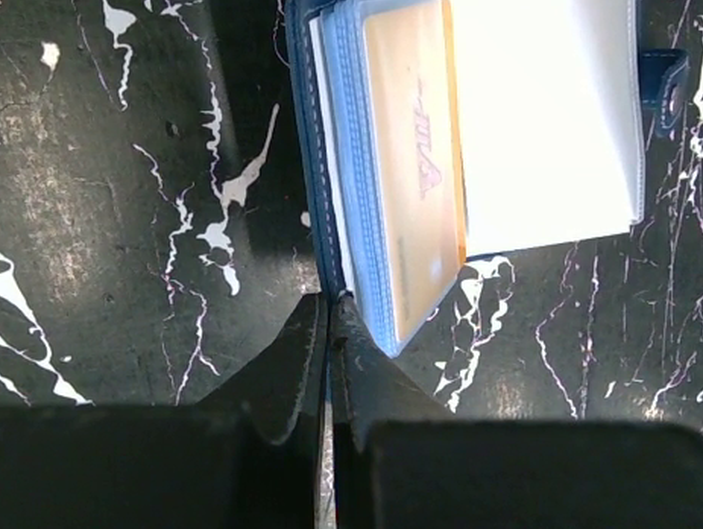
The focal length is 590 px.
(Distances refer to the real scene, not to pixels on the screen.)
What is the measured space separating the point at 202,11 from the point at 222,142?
3.8 centimetres

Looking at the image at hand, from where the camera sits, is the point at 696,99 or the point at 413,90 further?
the point at 696,99

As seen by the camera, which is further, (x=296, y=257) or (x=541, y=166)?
(x=296, y=257)

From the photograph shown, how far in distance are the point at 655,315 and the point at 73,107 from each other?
9.46 inches

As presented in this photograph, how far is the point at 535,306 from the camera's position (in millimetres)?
239

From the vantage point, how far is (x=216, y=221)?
18.9cm

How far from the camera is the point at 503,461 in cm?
3.9

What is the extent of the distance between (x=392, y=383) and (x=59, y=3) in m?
0.137

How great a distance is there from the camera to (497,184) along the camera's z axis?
174mm

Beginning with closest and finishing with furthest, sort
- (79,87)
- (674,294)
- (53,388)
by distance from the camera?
(79,87), (53,388), (674,294)

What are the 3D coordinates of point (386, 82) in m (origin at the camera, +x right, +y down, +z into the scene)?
(0.008, -0.040, 0.127)

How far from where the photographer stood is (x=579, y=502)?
0.032 m

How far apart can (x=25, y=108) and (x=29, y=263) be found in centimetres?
4.7

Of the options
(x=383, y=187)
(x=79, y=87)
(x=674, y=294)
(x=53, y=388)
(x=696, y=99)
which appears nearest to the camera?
(x=383, y=187)

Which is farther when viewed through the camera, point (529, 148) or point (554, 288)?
point (554, 288)

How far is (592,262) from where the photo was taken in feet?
0.782

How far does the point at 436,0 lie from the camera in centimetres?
15.2

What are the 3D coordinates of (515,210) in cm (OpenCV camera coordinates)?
(4.9, -1.6, 17.8)

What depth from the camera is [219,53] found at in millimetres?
169

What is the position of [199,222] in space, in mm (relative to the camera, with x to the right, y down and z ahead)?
(-49, -13, 188)

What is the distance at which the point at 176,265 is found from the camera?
0.191 metres

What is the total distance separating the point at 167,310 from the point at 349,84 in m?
0.111

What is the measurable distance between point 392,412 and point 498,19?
0.122 metres
